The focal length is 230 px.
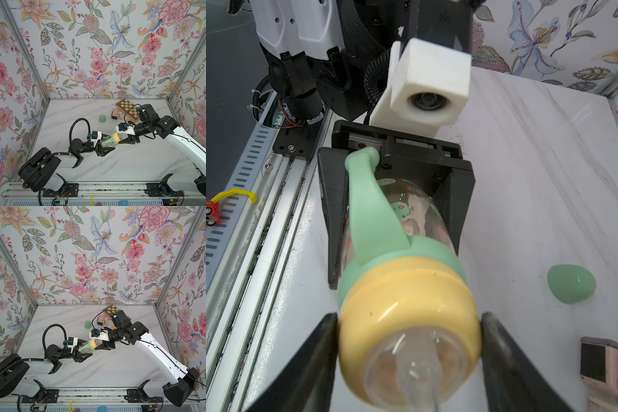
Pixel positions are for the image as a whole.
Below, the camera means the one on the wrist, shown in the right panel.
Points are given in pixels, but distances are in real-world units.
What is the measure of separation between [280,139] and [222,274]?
225 millimetres

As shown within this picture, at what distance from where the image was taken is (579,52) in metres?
0.61

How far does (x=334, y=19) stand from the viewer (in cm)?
19.1

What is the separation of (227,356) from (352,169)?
1.125ft

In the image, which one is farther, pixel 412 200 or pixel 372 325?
pixel 412 200

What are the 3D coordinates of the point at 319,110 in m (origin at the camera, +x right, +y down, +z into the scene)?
(-0.172, -0.166, 0.420)

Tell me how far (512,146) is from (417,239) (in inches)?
19.55

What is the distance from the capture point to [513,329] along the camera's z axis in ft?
1.22

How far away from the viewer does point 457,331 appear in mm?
78

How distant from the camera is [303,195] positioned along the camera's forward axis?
393 mm

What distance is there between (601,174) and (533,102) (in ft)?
0.74

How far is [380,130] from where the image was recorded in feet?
0.55

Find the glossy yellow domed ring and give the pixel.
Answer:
(407, 303)

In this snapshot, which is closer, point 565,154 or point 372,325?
point 372,325

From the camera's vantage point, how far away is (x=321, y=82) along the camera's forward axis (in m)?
0.24

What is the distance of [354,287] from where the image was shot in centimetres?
8.7

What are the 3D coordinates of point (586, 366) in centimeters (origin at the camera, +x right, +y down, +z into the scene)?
(25.6, 22.0, 35.3)
